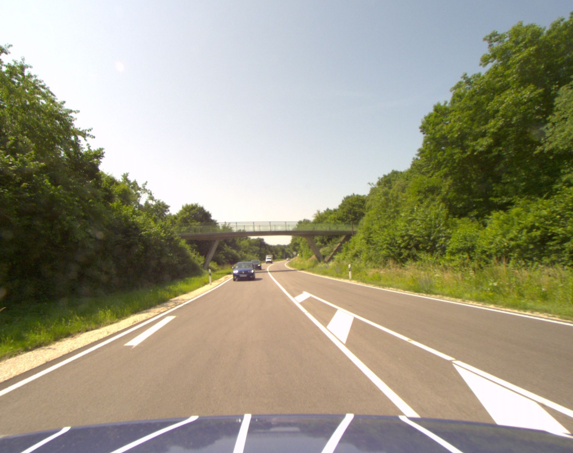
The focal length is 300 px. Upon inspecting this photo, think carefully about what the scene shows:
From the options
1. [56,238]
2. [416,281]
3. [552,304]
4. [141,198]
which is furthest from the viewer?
[141,198]

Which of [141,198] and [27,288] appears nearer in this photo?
[27,288]

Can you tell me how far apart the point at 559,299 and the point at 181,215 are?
4843 cm

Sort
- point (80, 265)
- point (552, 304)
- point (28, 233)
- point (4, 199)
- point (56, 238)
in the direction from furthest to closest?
point (80, 265) > point (56, 238) > point (552, 304) > point (28, 233) > point (4, 199)

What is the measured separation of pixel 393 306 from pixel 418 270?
11007mm

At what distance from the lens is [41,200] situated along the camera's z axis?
31.5ft

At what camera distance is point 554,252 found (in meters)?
13.8

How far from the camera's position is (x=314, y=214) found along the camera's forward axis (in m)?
60.2

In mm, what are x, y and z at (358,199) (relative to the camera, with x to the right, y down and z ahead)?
(14964, -5525, 69504)

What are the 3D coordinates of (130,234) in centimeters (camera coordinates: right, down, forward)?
(-1000, 46, 1813)

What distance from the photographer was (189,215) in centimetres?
5072

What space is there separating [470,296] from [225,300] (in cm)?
923

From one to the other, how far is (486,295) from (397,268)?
7.57 m

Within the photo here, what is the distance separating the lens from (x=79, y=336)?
21.7ft

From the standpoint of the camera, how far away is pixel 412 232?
22.0 metres

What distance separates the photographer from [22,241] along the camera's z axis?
29.5ft

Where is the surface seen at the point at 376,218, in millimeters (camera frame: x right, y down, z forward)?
(7037, -466, 25953)

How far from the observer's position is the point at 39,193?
9.23 meters

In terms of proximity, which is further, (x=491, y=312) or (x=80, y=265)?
(x=80, y=265)

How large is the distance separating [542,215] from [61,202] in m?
19.6

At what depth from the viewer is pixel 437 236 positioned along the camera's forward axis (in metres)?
20.1

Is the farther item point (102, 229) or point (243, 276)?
point (243, 276)

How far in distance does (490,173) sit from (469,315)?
33.7 m
